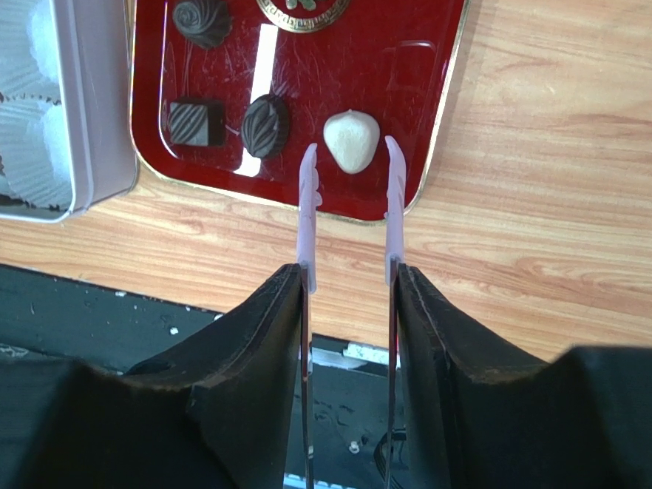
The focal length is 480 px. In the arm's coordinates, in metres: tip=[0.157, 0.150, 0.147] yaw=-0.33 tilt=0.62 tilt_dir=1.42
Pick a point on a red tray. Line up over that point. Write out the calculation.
Red tray: at (440, 90)
Where the gripper would land: (377, 190)
Offset right in the image ≈ 0.033 m
Offset up in the image ≈ 0.056 m
Image right, in the arm's axes = (cos(yaw), sin(yaw)) = (cos(-0.33), sin(-0.33)) = (0.946, -0.324)
Image up, in the arm's axes = (-sin(yaw), cos(yaw)) = (0.324, 0.946)
Move = offset right × image right + offset up × image up = 0.033 × (0.946, -0.324) + 0.056 × (0.324, 0.946) = (0.049, 0.042) m
New position = tip + move = (0.157, 0.150) + (0.049, 0.042) = (0.206, 0.192) m
Distance to move = √(0.049² + 0.042²) = 0.065 m
Lined up already (within 0.02 m)? 0.065 ≥ 0.02, so no
